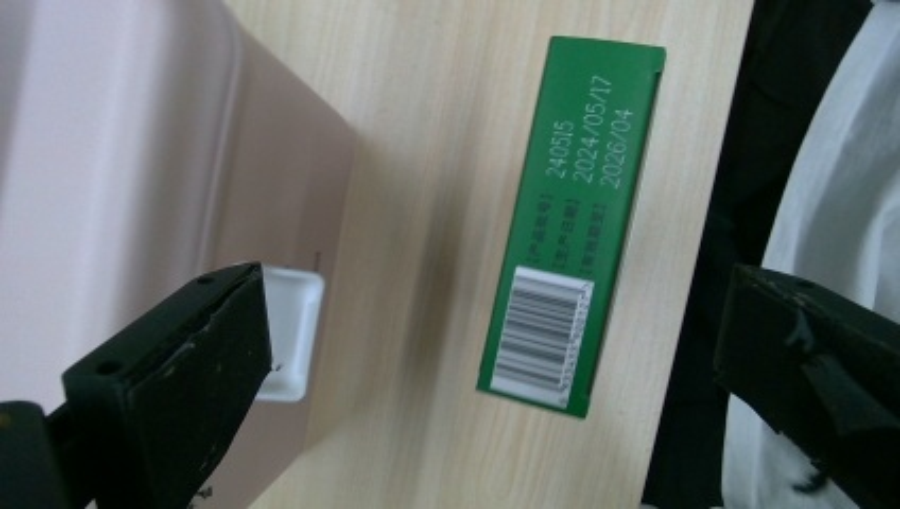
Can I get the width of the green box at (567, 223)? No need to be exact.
Roughly 0.03 m

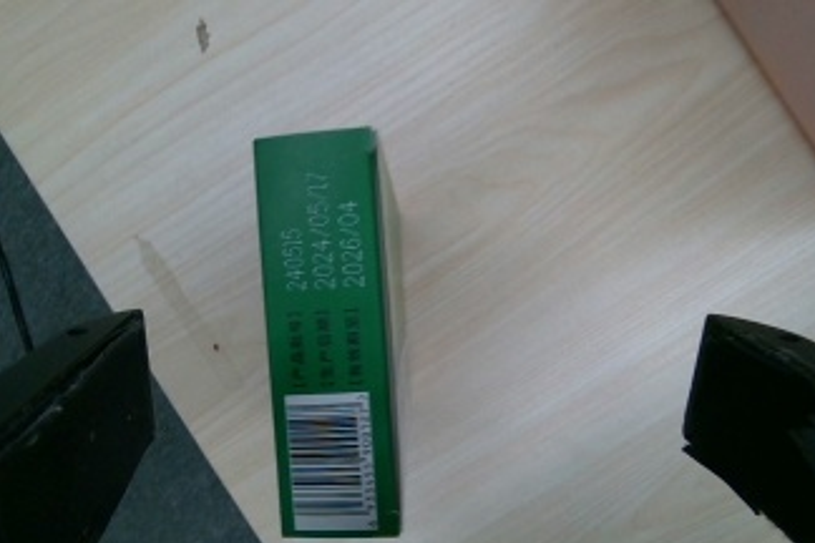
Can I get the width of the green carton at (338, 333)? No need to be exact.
Roughly 0.03 m

